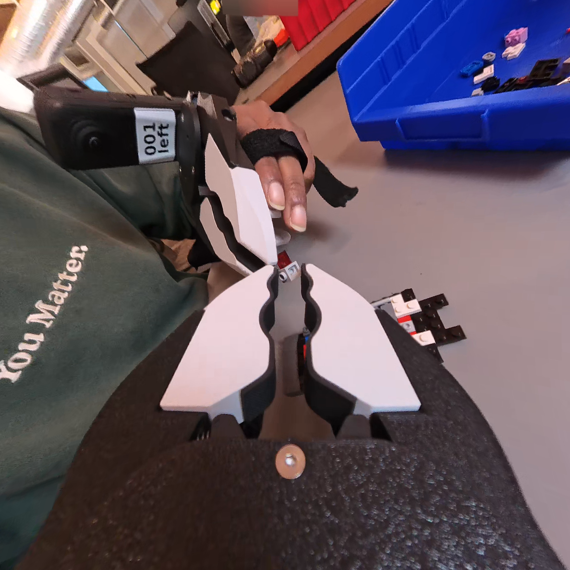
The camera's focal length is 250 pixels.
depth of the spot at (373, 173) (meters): 0.289
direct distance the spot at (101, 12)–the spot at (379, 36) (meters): 7.020
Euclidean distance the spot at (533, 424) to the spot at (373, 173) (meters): 0.261
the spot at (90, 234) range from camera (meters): 0.278
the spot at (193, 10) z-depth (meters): 3.845
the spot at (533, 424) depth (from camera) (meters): 0.114
